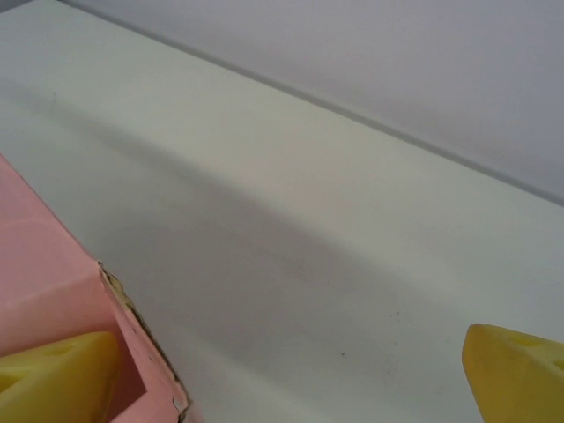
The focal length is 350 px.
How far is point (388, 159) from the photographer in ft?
1.55

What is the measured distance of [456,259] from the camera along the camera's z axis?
39.2cm

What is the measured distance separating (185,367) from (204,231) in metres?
0.14

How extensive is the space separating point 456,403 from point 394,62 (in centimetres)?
39.9

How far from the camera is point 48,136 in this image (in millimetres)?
420

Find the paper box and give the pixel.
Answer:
(44, 291)

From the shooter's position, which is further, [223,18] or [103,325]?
[223,18]

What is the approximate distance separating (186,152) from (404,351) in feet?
1.09

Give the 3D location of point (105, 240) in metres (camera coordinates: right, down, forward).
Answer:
(-0.183, 0.030, 0.351)

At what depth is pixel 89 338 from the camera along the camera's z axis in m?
0.09

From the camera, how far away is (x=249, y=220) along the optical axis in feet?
1.27

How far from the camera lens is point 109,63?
0.52 m

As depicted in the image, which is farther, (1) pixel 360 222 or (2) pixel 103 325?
(1) pixel 360 222

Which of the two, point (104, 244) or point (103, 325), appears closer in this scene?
point (103, 325)

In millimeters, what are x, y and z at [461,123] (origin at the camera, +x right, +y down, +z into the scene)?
(243, -120, 469)

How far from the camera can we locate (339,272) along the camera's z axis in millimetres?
364

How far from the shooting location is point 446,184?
1.505 ft

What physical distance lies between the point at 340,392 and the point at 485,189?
334 mm
